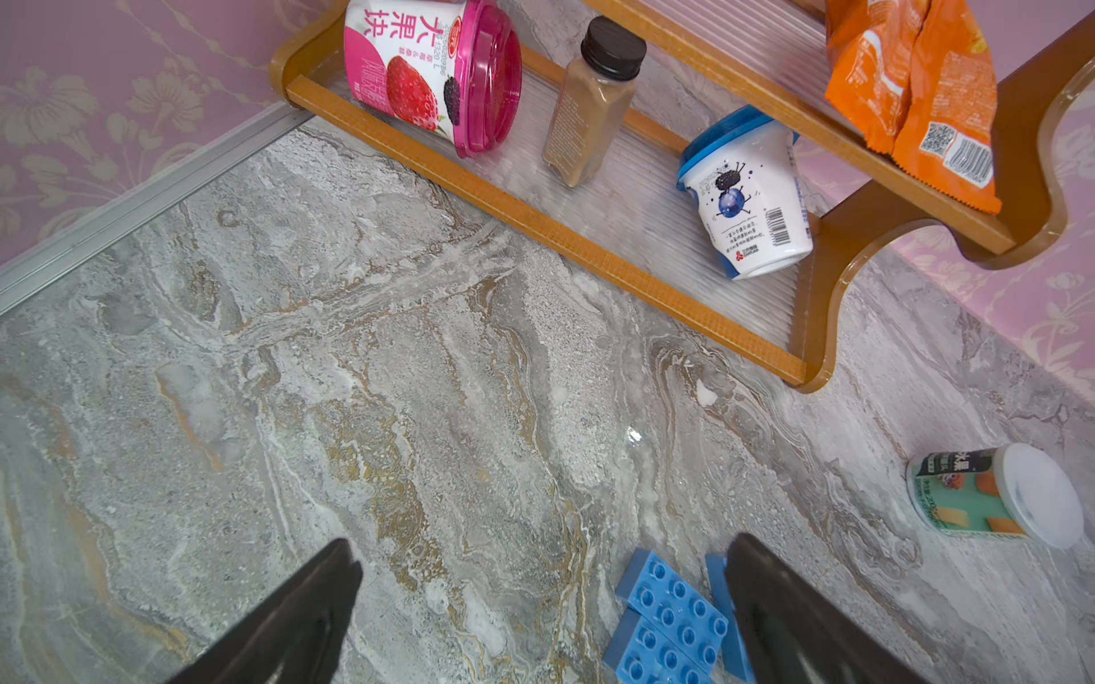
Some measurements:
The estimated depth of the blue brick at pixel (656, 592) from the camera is 23.4 centimetres.
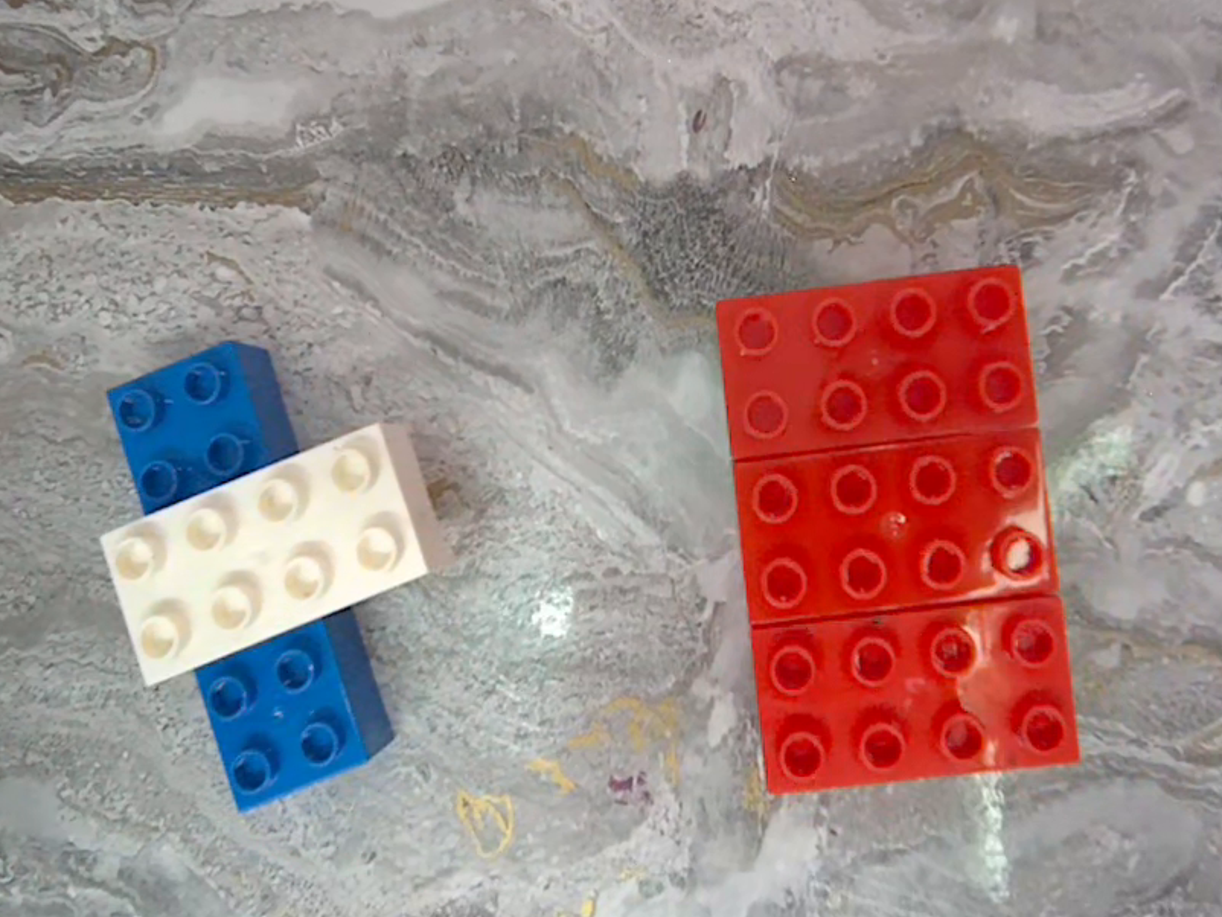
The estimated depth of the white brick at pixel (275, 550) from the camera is 21.4 centimetres.
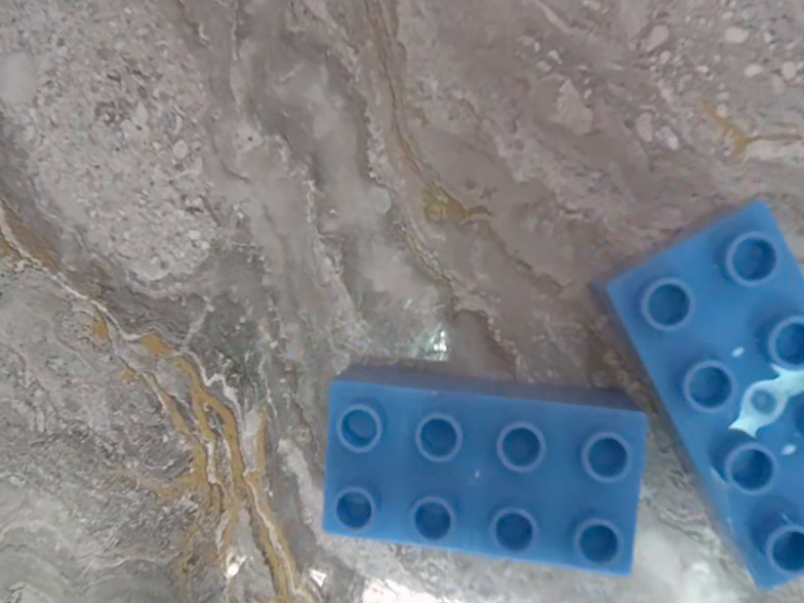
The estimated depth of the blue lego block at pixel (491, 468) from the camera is 13.2 centimetres.
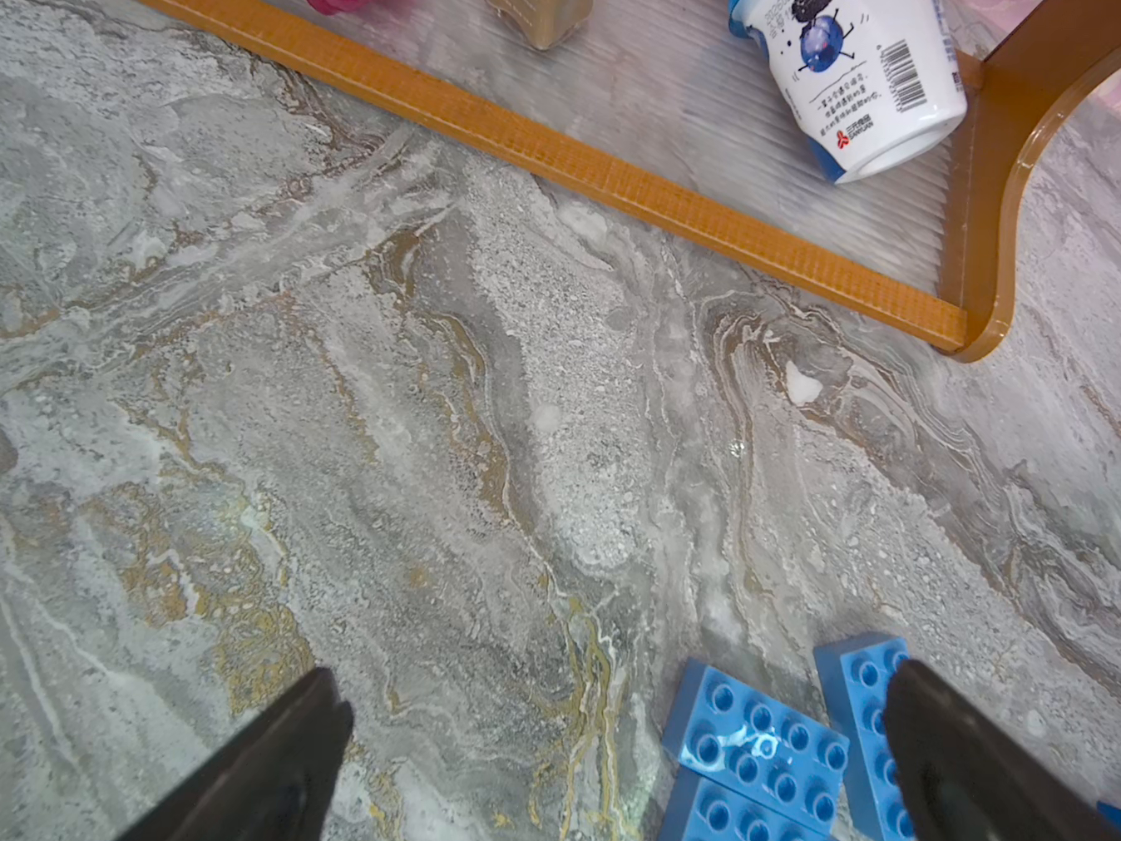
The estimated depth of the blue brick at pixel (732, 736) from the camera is 20.2 centimetres.
